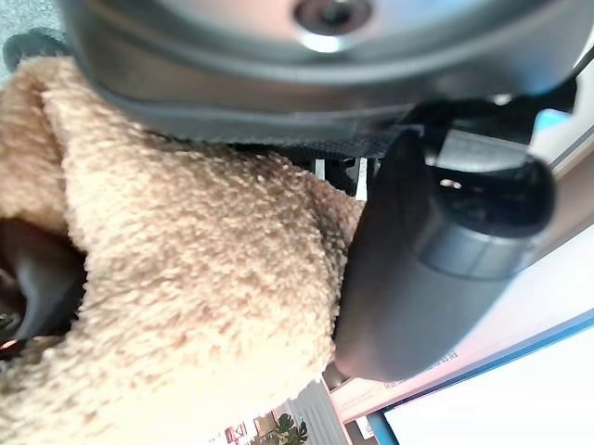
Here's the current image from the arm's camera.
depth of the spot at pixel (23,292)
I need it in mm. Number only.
68
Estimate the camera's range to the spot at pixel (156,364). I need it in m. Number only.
0.064
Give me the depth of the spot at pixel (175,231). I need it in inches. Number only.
2.6
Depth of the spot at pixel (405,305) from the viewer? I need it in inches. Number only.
2.5
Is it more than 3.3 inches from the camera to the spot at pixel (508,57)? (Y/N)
N
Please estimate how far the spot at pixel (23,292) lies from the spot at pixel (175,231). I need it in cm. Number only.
4.1
